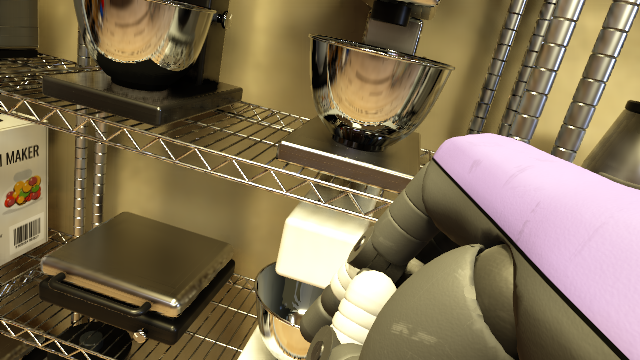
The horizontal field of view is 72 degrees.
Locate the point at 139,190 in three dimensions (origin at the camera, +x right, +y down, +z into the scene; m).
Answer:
(-0.450, 0.026, 1.091)

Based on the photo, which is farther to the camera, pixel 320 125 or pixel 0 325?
pixel 0 325

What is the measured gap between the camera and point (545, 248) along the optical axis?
0.226ft

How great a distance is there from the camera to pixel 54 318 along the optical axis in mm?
1286

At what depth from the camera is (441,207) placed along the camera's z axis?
108 millimetres

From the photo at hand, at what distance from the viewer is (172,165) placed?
104.9 centimetres

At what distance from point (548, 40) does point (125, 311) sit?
2.340 feet

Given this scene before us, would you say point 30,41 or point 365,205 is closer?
point 365,205

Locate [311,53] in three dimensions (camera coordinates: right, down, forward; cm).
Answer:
(-1.1, -16.8, 58.3)

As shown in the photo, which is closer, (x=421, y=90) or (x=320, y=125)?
(x=421, y=90)

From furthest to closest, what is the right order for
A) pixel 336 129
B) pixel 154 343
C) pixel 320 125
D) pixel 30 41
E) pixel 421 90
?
pixel 154 343
pixel 30 41
pixel 320 125
pixel 336 129
pixel 421 90

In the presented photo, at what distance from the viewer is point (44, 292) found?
0.793 metres

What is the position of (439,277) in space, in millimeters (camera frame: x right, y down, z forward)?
(23, 18, 83)

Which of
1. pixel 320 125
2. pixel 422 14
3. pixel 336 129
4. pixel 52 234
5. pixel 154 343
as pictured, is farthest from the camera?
pixel 154 343

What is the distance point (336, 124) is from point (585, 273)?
52.9 centimetres

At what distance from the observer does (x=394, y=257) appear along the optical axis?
14.0 cm

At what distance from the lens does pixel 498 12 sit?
805mm

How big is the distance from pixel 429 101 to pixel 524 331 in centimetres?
52.7

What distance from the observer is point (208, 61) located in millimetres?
805

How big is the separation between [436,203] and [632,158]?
563mm

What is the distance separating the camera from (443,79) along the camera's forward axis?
560 millimetres

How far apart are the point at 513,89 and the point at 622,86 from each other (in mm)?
214

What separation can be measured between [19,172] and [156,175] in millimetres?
275
